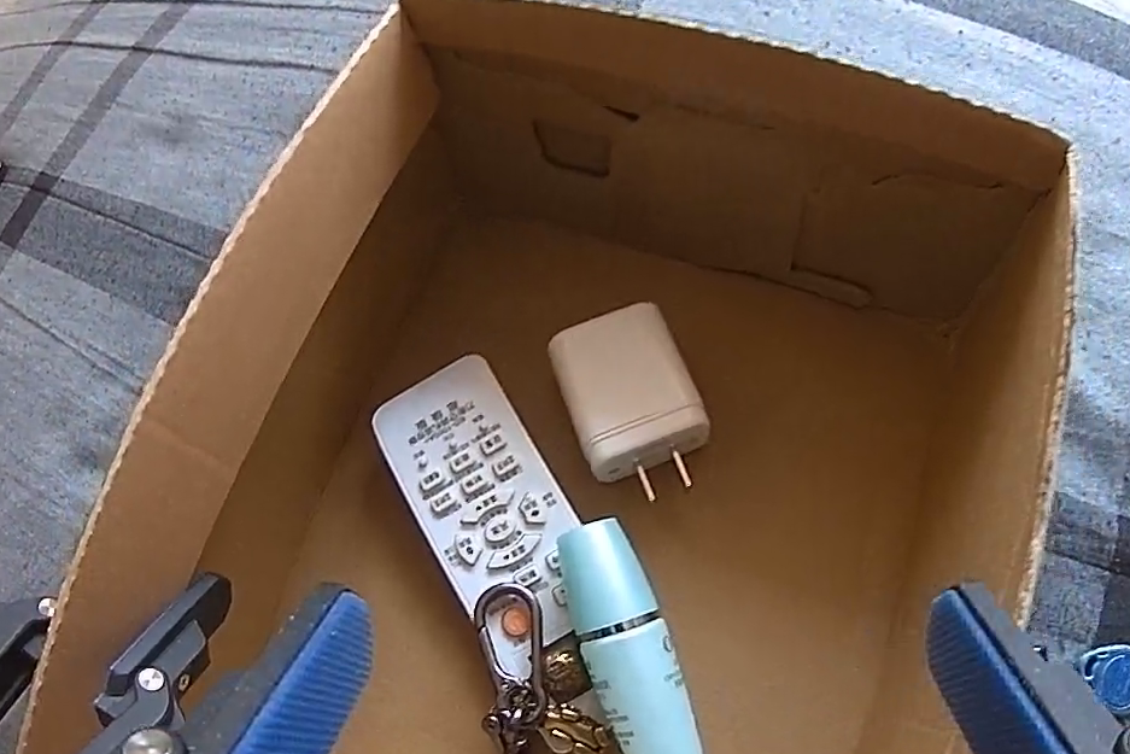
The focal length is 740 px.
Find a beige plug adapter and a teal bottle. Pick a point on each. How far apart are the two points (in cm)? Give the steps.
Beige plug adapter: at (627, 392), depth ≈ 24.3 cm
Teal bottle: at (639, 670), depth ≈ 19.8 cm
Difference across the image ≈ 7.7 cm
Depth difference = 24.3 - 19.8 = 4.5 cm
Straight-line distance = √(difference across the image² + depth difference²) = √(7.7² + 4.5²) = 8.9 cm
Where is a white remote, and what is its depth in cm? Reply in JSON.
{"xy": [476, 477], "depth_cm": 23.6}
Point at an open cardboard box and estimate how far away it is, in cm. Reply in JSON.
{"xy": [187, 368], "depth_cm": 16.7}
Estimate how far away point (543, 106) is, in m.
0.239
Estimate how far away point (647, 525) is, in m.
0.252
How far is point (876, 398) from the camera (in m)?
0.267
